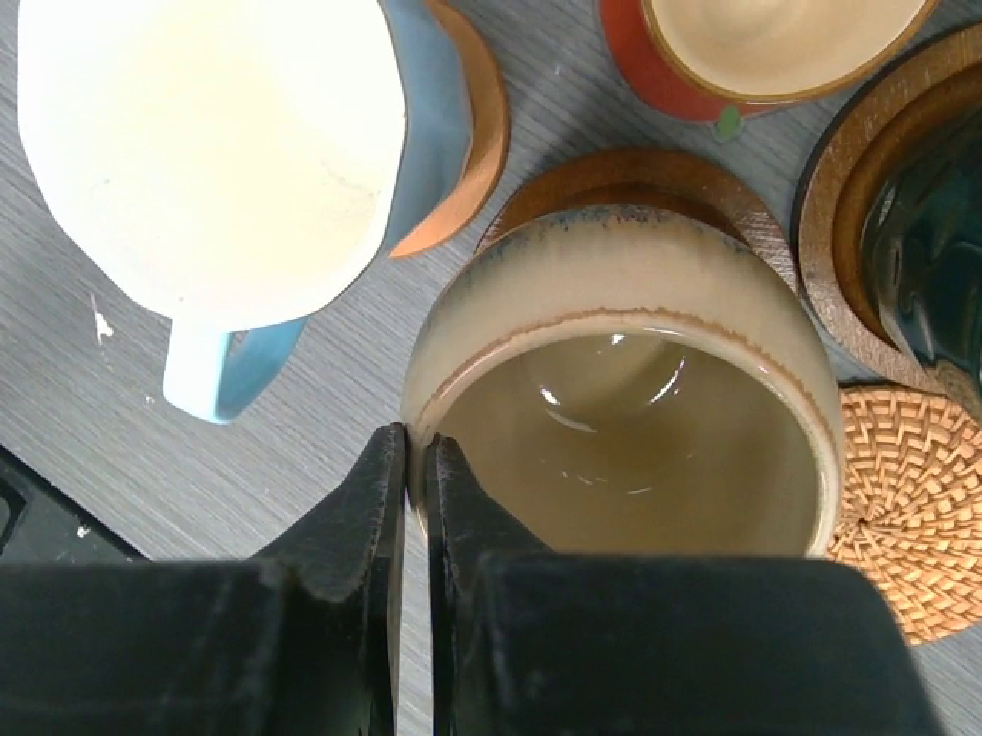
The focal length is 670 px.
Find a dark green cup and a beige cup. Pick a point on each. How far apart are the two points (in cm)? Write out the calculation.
Dark green cup: at (968, 229), depth ~ 13.9 cm
Beige cup: at (622, 371), depth ~ 17.3 cm
Offset in the image plane ~ 7.1 cm
Depth offset = 17.3 - 13.9 = 3.4 cm
Straight-line distance = sqrt(offset in the image plane**2 + depth offset**2) = sqrt(7.1**2 + 3.4**2) = 7.9 cm
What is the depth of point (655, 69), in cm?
20.1
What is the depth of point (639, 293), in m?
0.11
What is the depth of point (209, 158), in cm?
13.0
